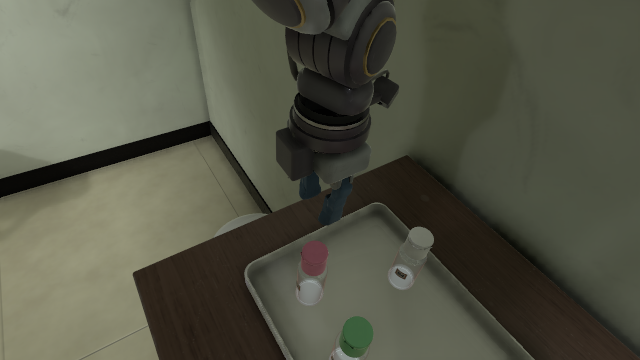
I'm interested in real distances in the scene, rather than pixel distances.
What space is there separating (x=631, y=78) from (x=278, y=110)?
0.777 meters

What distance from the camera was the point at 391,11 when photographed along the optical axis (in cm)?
22.2

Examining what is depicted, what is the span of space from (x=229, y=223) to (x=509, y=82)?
76.8 centimetres

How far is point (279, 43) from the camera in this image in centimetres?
82.5

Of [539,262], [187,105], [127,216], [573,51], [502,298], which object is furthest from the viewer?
[187,105]

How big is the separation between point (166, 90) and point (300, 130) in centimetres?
142.4

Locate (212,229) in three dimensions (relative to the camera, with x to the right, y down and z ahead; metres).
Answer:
(-0.428, 0.197, 1.380)

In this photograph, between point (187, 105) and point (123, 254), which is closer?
point (123, 254)

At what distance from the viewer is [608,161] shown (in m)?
0.337

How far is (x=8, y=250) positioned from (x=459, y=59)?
5.174 ft

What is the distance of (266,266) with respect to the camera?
39.6 centimetres

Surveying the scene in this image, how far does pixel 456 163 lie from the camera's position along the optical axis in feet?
1.632

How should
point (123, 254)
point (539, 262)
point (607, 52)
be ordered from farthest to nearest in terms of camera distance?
point (123, 254) → point (539, 262) → point (607, 52)

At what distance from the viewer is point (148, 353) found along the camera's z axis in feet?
3.450

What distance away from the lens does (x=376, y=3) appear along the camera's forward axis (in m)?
0.212

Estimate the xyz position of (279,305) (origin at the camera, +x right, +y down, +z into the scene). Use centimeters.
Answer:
(-4.3, 13.3, 36.8)

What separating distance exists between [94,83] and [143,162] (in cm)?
40.3

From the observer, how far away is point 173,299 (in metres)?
0.366

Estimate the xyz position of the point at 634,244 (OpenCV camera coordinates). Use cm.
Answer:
(31.1, 6.4, 34.3)

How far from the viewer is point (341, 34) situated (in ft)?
0.664

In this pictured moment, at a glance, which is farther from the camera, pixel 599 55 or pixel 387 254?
pixel 387 254

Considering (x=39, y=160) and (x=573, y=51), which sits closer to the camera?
(x=573, y=51)

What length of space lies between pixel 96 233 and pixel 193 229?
35.5 cm
